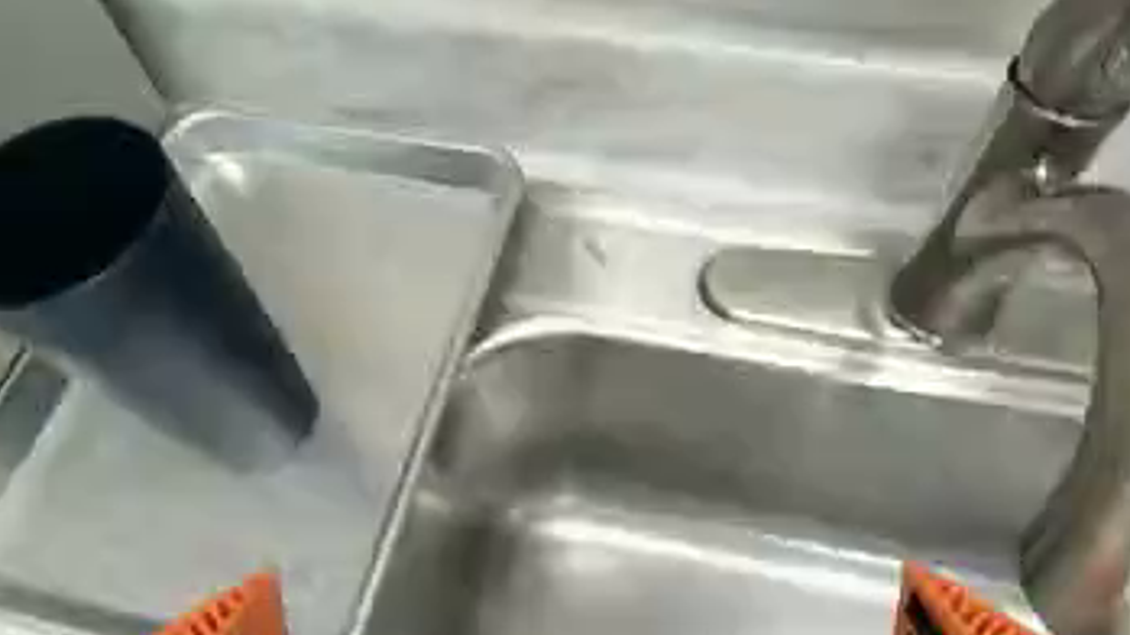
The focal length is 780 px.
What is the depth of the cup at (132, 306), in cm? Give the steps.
Physical size ≈ 7.6 cm
Edge pixels: (88, 376), (196, 207)
Size in the image = √((196 − 88)² + (376 − 207)²) = 201 px
Distance = focal length × physical size / size in the image = 780 × 7.6 / 201 = 29.5 cm
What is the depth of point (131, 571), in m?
0.39
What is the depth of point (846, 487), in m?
0.52
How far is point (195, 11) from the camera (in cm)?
46.1
